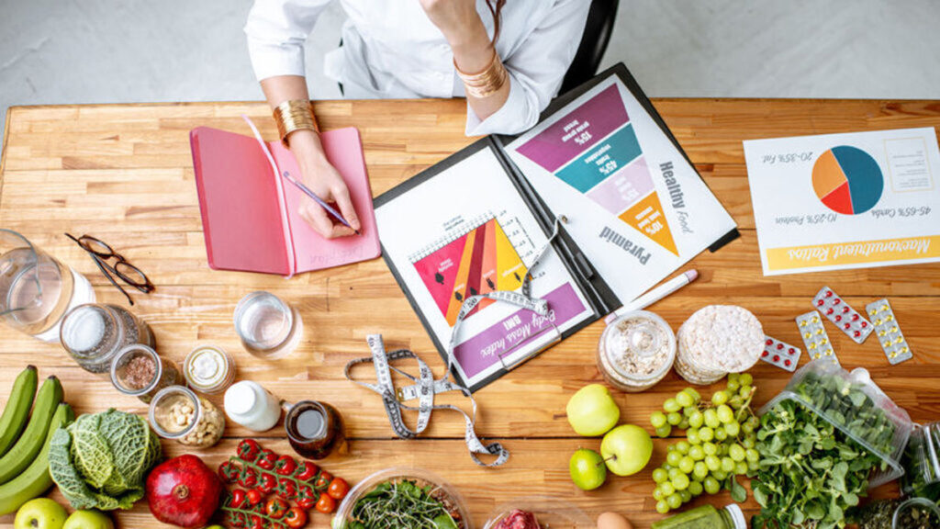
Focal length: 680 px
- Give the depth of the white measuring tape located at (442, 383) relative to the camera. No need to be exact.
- approximately 34 inches
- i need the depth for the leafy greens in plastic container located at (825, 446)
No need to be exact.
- approximately 30 inches
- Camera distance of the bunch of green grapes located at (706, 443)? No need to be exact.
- approximately 32 inches
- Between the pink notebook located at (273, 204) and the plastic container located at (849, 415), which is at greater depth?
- the pink notebook
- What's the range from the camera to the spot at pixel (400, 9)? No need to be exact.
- approximately 35 inches
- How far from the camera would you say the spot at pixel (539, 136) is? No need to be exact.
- approximately 37 inches
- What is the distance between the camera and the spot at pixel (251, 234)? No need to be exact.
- approximately 35 inches
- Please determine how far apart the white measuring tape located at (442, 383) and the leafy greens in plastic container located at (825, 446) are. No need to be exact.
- approximately 18 inches
